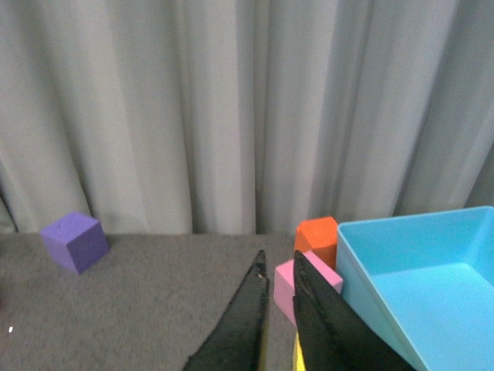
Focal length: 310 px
Question: How wide is the purple cube at (74, 239) from the gripper's point of view?
Answer: 9 centimeters

Question: Tell me the distance from the viewpoint to the block at (316, 235).
Answer: 44 centimeters

